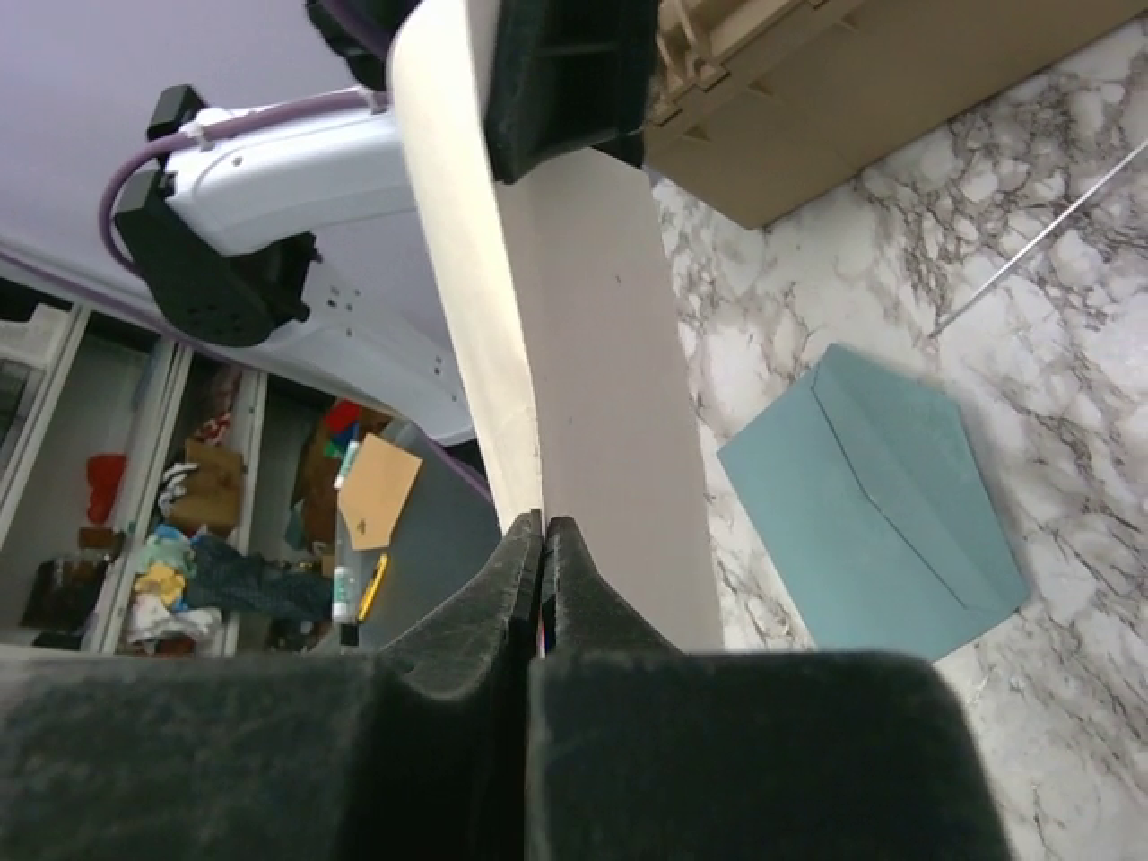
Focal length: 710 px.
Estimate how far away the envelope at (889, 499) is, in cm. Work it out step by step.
True size ≈ 14.8 cm
Endpoints: (774, 560), (971, 457)
Size in the image = √((971 − 774)² + (560 − 457)²) = 222 px
Depth = focal length × true size ÷ size in the image = 710 × 14.8 ÷ 222 = 47.3 cm
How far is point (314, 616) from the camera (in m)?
2.280
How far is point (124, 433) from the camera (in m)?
2.590
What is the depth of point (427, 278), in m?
0.878
